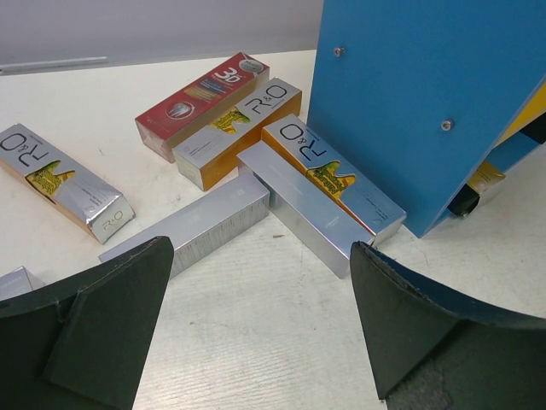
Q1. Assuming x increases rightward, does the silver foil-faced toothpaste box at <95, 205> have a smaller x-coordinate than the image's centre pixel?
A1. yes

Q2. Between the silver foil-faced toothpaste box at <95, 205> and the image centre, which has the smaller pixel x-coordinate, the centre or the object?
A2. the object

